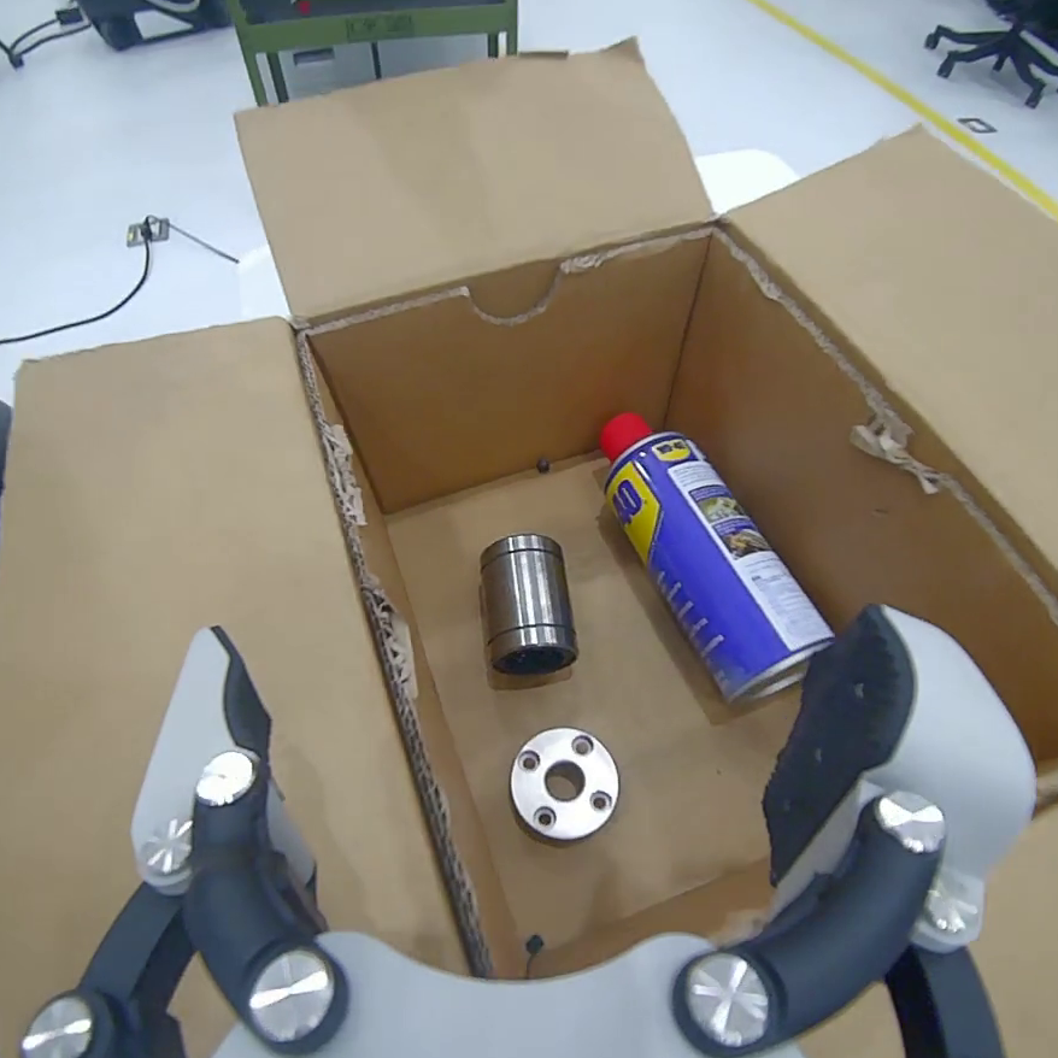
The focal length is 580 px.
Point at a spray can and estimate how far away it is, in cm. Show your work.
Pixel: (740, 607)
Edge pixels: (656, 582), (750, 519)
Size in pixels = sqrt((750 - 656)^2 + (582 - 519)^2) = 113 px
Actual size ≈ 6.1 cm
Distance from the camera = focal length * actual size / size in pixels = 580 * 6.1 / 113 = 31.3 cm
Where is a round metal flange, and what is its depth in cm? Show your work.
Pixel: (563, 770)
Edge pixels: (564, 728), (564, 841)
Size in pixels = 841 - 728 = 113 px
Actual size ≈ 5.9 cm
Distance from the camera = focal length * actual size / size in pixels = 580 * 5.9 / 113 = 30.3 cm
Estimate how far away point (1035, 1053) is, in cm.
13.6
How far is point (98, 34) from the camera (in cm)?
221.1
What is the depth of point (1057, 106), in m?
2.148
